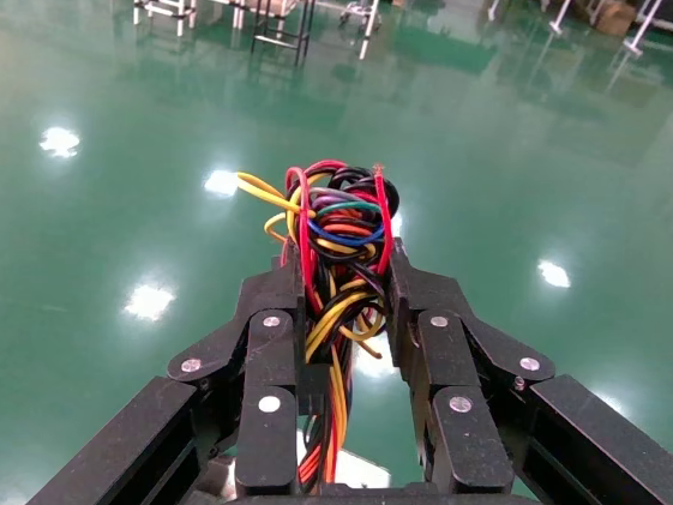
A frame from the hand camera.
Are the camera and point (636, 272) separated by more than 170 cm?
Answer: yes
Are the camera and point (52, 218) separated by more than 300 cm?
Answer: no
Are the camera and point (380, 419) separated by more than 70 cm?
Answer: yes
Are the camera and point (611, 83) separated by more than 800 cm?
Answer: no
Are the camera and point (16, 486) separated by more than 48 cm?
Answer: yes
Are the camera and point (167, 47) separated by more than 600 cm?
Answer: no
